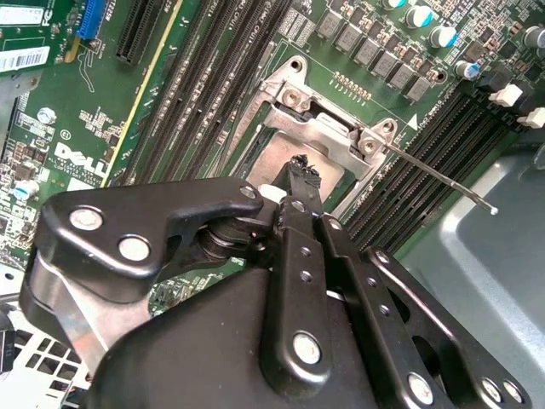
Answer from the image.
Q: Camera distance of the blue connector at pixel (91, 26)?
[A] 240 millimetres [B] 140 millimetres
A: [B] 140 millimetres
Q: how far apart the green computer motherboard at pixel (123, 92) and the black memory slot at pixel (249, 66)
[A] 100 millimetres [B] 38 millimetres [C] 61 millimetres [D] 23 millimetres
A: [C] 61 millimetres
